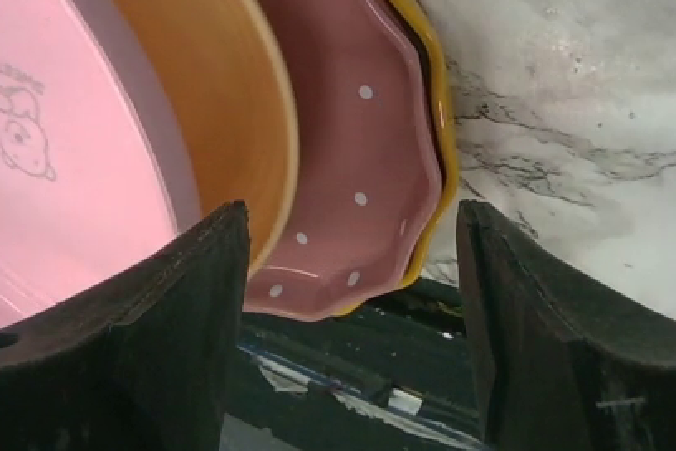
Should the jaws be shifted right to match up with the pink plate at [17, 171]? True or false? false
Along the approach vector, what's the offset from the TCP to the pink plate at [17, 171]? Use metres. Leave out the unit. 0.063
